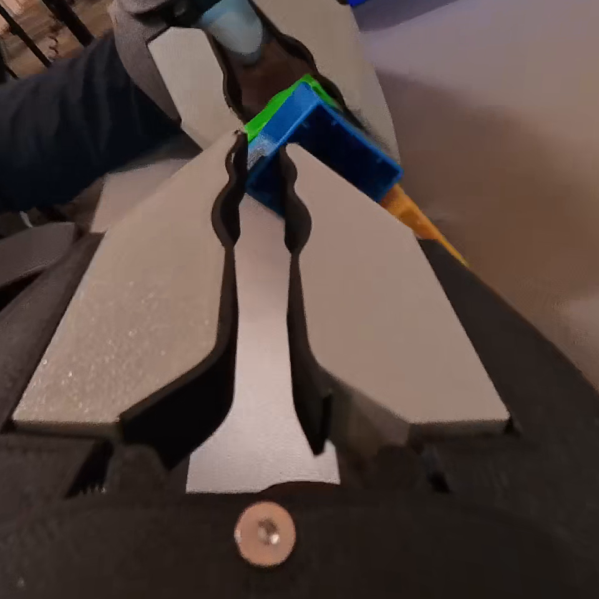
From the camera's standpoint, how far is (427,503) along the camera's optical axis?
2.34 inches

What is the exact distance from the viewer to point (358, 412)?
0.072m

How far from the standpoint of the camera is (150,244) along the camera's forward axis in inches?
3.57

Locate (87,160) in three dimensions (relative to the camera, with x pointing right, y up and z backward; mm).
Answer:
(-166, 111, -367)

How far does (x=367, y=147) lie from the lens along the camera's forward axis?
0.151 metres

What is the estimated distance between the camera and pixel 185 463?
0.208m

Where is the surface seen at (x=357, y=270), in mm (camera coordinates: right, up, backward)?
(10, 7, -89)

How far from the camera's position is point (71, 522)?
0.055 m

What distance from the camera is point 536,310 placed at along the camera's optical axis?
0.596 feet

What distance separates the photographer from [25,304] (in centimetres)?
7.9

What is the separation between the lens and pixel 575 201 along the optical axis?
0.194 m

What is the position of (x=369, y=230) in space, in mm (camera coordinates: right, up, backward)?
(13, 15, -97)
